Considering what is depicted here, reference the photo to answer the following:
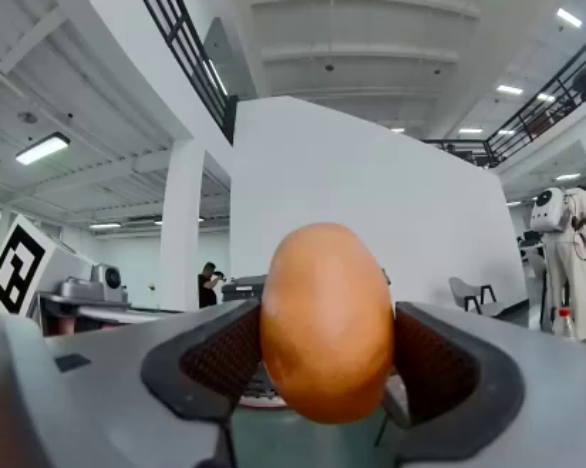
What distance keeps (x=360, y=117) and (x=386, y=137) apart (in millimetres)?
4630

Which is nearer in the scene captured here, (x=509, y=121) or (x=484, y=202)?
(x=484, y=202)

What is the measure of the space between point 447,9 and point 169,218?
6290 mm

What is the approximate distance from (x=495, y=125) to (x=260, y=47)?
854.0 cm

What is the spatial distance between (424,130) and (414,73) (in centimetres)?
283.5

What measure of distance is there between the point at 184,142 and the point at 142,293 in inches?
196.43

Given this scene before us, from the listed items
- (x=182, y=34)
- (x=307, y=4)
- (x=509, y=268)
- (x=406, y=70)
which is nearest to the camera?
(x=182, y=34)

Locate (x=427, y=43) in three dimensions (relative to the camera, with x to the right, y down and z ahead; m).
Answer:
(3.226, -4.672, 3.349)

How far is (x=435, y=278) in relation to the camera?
2186 mm

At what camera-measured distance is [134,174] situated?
261.2 cm

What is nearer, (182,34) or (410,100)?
(182,34)

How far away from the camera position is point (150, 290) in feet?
16.713

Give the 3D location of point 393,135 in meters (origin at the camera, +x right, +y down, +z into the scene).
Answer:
(1.326, -1.293, 2.453)

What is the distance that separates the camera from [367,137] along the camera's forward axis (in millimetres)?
2480

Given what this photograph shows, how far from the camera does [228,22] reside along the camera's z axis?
2.346 meters

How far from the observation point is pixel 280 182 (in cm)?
248.9

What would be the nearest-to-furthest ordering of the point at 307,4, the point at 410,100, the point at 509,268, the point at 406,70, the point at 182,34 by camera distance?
1. the point at 182,34
2. the point at 509,268
3. the point at 307,4
4. the point at 406,70
5. the point at 410,100

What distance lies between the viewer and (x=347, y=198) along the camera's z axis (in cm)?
239.4

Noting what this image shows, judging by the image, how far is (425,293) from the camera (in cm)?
218.0

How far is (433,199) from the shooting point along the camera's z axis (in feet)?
7.533

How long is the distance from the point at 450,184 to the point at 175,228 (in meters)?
3.102

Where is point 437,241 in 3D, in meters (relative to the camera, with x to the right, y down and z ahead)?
(1.705, 0.141, 2.233)

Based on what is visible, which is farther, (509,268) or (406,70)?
(406,70)
